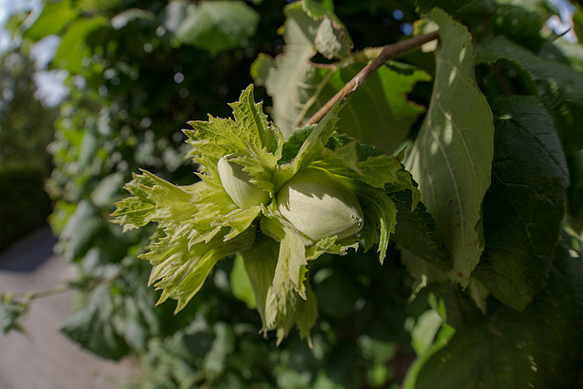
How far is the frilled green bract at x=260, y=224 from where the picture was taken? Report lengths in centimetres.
The frilled green bract at x=260, y=224 sits about 10.1 centimetres away.
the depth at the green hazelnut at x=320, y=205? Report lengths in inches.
It's about 3.6 inches away.
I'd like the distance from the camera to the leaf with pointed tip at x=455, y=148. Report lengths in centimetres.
It's about 10.2 centimetres away.
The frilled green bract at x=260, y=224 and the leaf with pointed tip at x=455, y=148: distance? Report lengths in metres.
About 0.045 metres apart.
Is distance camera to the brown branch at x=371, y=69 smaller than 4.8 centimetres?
No
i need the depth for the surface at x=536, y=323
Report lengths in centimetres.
I'd say 11.9 centimetres.
